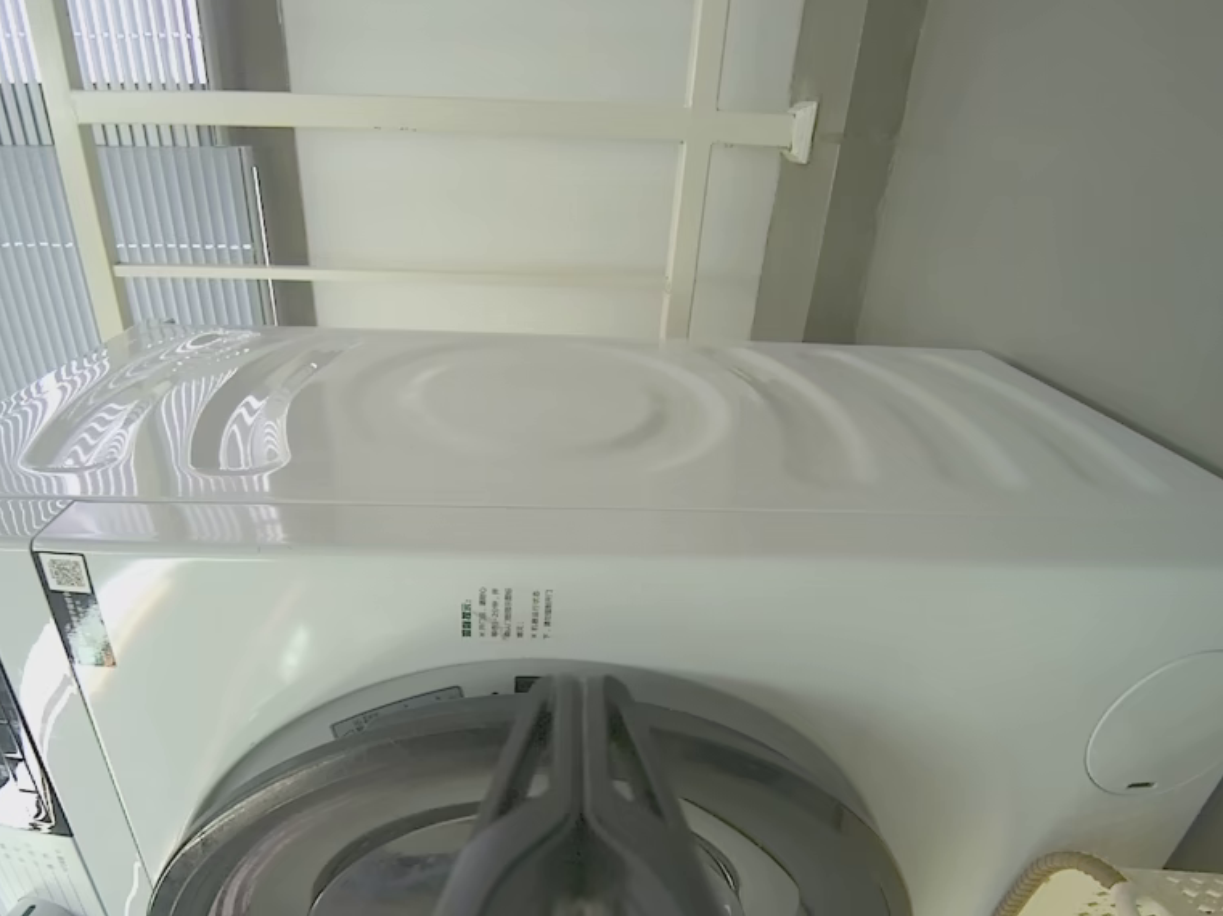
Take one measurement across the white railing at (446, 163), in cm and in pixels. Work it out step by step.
True size: about 79.0 cm
Opposite edges: (58, 163), (709, 163)
Size in pixels = 709 - 58 = 651 px
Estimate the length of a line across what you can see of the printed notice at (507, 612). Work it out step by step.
True size: about 4.5 cm
Opposite edges: (460, 611), (553, 614)
Size in pixels = sqrt((553 - 460)^2 + (614 - 611)^2) = 93 px
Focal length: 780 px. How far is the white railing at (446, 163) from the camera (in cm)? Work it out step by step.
Distance = focal length * true size / size in pixels = 780 * 79.0 / 651 = 94.7 cm
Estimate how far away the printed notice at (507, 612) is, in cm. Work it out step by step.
Distance = focal length * true size / size in pixels = 780 * 4.5 / 93 = 37.7 cm
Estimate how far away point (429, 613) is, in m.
0.374
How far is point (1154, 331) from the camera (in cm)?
54.2
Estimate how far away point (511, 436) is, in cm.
47.4
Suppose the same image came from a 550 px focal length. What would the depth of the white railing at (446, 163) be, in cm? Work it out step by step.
Distance = focal length * true size / size in pixels = 550 * 79.0 / 651 = 66.7 cm
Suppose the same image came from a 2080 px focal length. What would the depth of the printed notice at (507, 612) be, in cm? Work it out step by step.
Distance = focal length * true size / size in pixels = 2080 * 4.5 / 93 = 100.6 cm
